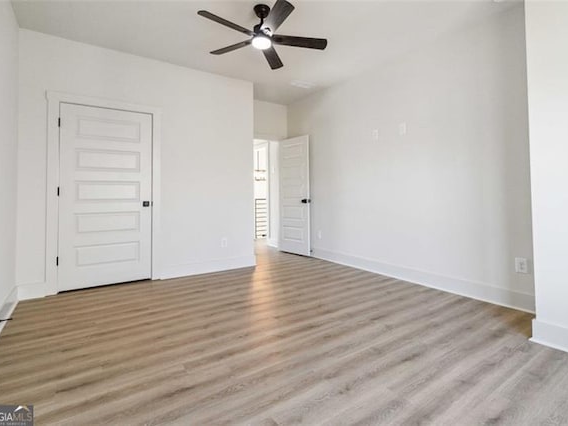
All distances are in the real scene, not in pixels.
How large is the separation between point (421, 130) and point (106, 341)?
362cm

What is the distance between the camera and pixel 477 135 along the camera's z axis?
2983 mm

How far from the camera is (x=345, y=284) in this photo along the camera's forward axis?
3.53 meters

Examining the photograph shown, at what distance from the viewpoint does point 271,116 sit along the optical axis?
5.55m

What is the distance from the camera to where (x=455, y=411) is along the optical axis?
1.41 metres

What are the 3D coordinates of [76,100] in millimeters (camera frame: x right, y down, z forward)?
(-2210, -1200, 3333)

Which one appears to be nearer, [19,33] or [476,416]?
[476,416]

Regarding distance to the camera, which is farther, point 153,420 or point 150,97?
point 150,97

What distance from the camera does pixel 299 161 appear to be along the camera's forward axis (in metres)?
5.31

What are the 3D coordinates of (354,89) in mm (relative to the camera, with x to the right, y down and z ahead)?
(1007, -1756, 4348)

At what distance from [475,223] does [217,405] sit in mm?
2837

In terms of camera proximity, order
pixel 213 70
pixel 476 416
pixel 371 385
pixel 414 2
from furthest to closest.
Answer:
pixel 213 70, pixel 414 2, pixel 371 385, pixel 476 416

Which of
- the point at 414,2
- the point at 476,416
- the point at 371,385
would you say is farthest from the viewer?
the point at 414,2

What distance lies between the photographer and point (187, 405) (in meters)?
1.49

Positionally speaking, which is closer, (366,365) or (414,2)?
(366,365)

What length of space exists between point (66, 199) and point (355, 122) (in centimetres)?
367

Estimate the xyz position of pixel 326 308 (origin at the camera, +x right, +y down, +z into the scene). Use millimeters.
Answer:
(385, 860, 2759)

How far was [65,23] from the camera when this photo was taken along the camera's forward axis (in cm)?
300

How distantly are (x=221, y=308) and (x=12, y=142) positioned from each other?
2.43m

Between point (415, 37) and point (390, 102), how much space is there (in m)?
0.78

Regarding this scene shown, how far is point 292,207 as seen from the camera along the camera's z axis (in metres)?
5.51

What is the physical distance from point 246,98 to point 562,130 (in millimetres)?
3624

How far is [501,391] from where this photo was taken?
61.0 inches
